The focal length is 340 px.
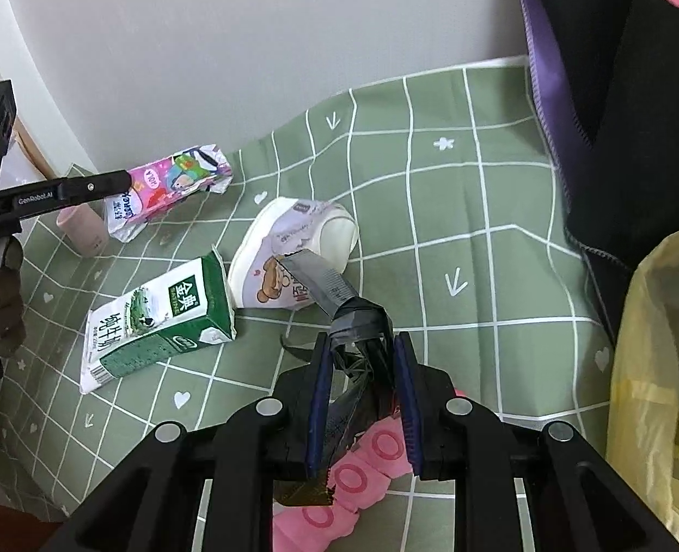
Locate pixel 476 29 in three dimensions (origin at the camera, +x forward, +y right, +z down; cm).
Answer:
(18.9, 10.2, -18.7)

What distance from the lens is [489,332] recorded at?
15.8cm

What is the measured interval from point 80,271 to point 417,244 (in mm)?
394

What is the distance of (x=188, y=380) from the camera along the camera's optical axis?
217 mm

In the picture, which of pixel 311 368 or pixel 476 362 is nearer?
pixel 311 368

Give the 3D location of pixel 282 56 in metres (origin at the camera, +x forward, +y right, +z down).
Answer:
(0.243, -0.052, -0.188)

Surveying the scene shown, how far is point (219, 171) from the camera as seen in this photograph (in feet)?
0.834

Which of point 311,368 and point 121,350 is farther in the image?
point 121,350

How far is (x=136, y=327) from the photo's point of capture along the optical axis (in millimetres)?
218

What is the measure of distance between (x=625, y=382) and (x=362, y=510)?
0.145 metres

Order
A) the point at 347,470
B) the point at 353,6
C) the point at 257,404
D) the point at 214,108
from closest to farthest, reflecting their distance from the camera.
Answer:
the point at 257,404
the point at 347,470
the point at 353,6
the point at 214,108

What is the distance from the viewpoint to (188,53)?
0.807 feet

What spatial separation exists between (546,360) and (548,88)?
0.157 m

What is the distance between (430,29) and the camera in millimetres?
200

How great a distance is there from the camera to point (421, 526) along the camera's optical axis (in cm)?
13.6

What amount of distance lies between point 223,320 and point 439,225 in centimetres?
15.1

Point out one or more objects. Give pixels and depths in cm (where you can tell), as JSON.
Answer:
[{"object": "pink plush toy", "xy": [340, 493]}, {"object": "crumpled dark grey wrapper", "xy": [356, 324], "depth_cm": 11.6}, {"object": "cloth", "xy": [471, 232], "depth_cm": 17.3}]

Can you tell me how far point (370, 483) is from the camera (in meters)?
0.140
